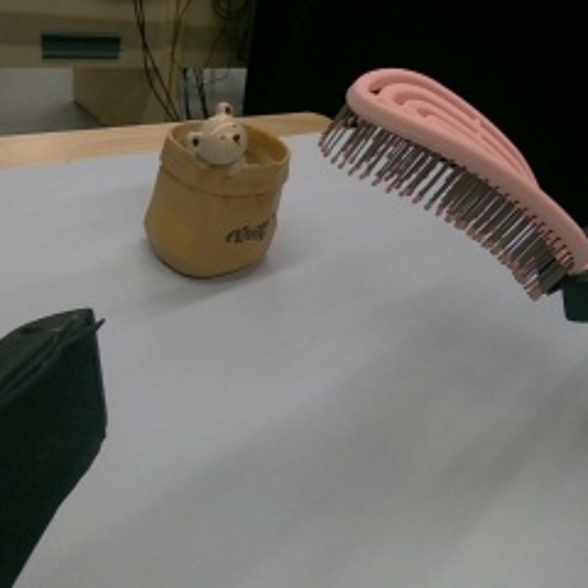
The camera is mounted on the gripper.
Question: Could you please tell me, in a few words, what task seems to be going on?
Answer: Moving a hairbrush

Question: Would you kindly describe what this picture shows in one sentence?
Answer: A pink hairbrush is held at the right above a white-covered table, where a yellow sack-shaped container with a small white animal figure at its rim stands, with dark gripper parts at the edges of the view.

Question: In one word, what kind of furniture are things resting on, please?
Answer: Table

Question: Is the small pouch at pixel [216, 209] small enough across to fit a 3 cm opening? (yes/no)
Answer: No.

